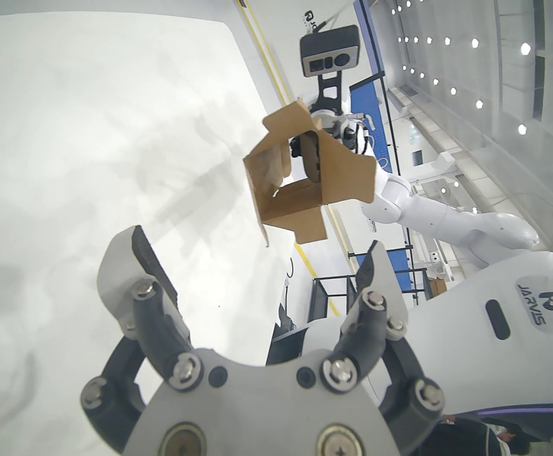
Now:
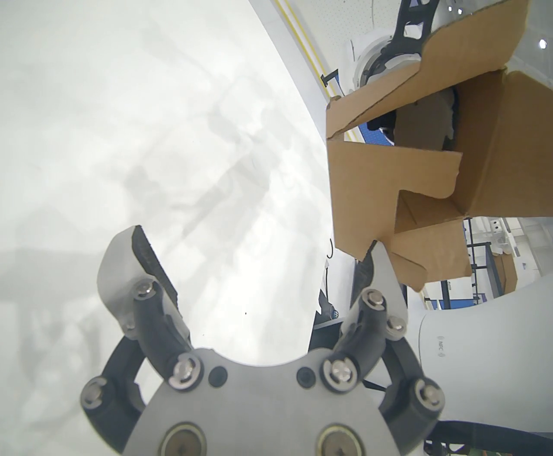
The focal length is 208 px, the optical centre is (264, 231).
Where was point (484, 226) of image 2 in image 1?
[425, 257]
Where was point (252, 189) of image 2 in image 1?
[228, 193]
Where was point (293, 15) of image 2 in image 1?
[268, 52]
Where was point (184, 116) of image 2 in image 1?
[176, 122]
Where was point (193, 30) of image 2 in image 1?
[189, 54]
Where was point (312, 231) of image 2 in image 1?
[276, 238]
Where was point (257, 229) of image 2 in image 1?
[230, 227]
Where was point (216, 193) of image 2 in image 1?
[198, 191]
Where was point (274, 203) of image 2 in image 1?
[246, 208]
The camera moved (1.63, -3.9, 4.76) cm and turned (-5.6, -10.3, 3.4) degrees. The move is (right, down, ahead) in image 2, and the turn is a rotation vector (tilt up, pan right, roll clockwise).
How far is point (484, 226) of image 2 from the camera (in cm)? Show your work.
Match in image 1: (425, 257)
Lens distortion: too large to triangulate
Depth by eye ≈ 326.4 cm
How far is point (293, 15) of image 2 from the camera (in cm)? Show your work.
Match in image 1: (268, 52)
Lens distortion: too large to triangulate
Depth by eye ≈ 210.4 cm
